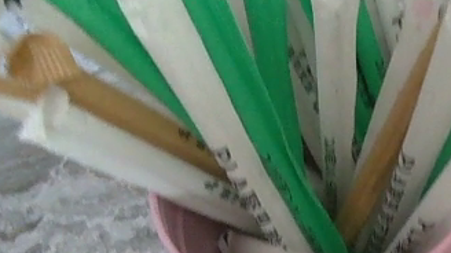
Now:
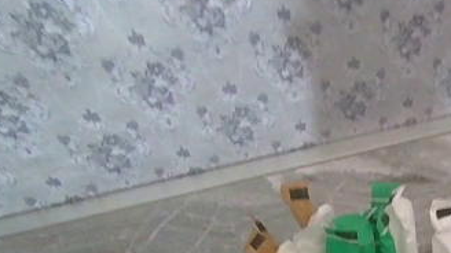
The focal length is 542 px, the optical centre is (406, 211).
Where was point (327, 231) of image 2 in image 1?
out of view
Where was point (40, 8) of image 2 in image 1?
out of view
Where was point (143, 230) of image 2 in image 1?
hidden
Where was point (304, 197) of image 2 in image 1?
out of view
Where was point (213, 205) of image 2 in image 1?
hidden
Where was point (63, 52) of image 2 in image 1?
out of view
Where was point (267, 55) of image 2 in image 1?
out of view
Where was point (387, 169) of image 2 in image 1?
hidden
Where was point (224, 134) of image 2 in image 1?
out of view
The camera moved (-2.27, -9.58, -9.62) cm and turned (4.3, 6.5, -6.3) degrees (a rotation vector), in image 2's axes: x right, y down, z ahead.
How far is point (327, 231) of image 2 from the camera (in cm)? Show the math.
Match in image 1: out of view, so can't triangulate
Depth by eye ≈ 22.6 cm
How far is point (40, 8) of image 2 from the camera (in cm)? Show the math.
Match in image 1: out of view, so can't triangulate
Depth by eye ≈ 37.7 cm
